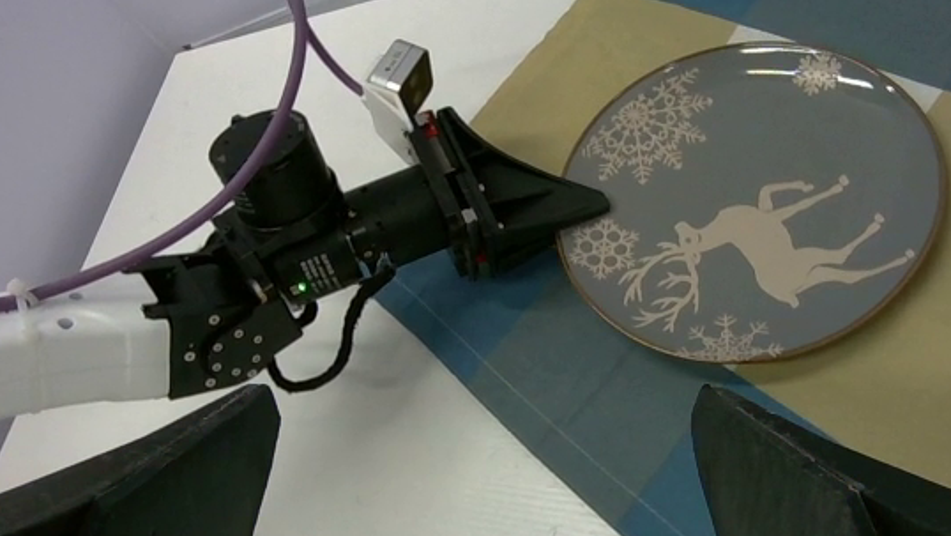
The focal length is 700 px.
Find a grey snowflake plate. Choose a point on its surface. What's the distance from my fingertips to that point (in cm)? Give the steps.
Where the fingertips would meet: pixel (480, 399), depth ≈ 14.9 cm
Grey snowflake plate: pixel (771, 172), depth ≈ 41.4 cm
Ahead = object depth - fingertip depth = 41.4 - 14.9 = 26.5 cm
Right of the fingertips ≈ 17.4 cm
Down from the fingertips ≈ -9.8 cm
Distance = √(ahead² + right² + down²) = √(26.5² + 17.4² + (-9.8)²) = 33.2 cm
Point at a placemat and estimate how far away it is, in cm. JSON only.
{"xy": [939, 391], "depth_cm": 33.1}
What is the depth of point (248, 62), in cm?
79.7
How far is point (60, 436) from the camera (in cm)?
68.2
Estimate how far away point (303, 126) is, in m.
0.37
